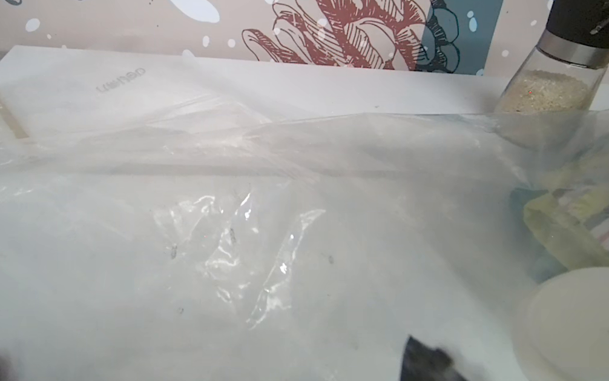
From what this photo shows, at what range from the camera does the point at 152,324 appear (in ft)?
0.695

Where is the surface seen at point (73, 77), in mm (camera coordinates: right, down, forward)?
(-231, -105, 363)

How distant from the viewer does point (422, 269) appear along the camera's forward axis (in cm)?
28.6

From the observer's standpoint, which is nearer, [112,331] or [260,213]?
[112,331]

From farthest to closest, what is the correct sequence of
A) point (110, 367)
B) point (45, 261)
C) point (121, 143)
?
point (121, 143) → point (45, 261) → point (110, 367)

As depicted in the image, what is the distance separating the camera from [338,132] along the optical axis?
1.255ft

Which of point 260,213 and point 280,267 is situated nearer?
point 280,267

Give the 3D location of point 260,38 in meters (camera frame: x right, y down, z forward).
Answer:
(-0.054, -0.173, 0.481)

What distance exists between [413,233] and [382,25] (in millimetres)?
293

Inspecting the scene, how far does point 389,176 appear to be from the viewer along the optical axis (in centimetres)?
34.9

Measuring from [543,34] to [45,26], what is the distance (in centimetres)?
50.1

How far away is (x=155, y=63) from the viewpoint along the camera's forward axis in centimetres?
41.5

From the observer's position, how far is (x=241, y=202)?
0.955ft

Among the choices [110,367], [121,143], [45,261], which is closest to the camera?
[110,367]

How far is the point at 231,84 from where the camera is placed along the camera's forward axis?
1.350ft

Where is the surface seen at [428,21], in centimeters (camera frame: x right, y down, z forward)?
(14.4, -19.3, 52.0)

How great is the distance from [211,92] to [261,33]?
0.131 m

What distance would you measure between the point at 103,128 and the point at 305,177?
173mm

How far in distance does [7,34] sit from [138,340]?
0.411 m

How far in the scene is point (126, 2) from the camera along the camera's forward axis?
419 mm

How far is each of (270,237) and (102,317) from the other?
0.114 metres

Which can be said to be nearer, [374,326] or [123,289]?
[123,289]

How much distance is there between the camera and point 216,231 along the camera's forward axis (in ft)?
0.875
